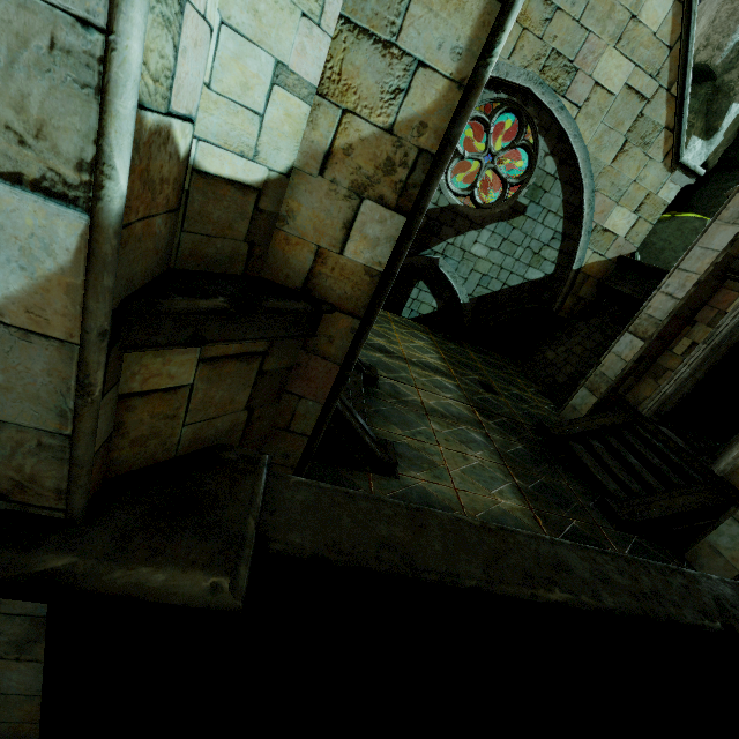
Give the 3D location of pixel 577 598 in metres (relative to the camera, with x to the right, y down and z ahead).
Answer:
(1.83, 2.02, 3.25)

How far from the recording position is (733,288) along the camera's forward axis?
763cm

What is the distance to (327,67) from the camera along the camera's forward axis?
7.17 feet

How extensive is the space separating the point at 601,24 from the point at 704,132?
9.24m

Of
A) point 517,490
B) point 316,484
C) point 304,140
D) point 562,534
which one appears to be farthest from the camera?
point 517,490

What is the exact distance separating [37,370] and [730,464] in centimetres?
960

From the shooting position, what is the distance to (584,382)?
9.69m

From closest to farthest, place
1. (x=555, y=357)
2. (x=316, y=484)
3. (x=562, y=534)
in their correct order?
1. (x=316, y=484)
2. (x=562, y=534)
3. (x=555, y=357)

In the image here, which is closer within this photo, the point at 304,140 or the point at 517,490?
the point at 304,140

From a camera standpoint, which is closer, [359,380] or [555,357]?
[359,380]

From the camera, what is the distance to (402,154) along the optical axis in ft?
8.00

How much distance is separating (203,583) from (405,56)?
3272mm

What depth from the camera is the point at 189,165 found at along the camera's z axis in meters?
1.97

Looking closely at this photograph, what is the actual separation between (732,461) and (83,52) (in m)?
9.61

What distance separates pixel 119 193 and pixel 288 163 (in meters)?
1.32

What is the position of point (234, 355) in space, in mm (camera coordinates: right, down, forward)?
(-929, -100, 2551)

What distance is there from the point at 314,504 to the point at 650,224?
44.9 feet

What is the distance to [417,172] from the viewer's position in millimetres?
2502

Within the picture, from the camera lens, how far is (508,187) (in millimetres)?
10695

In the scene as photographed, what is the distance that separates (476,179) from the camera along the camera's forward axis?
10.5 metres

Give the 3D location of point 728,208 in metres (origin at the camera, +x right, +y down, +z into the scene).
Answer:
(7.49, -3.37, 7.72)

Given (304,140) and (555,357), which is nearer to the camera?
(304,140)

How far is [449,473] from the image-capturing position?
5738mm
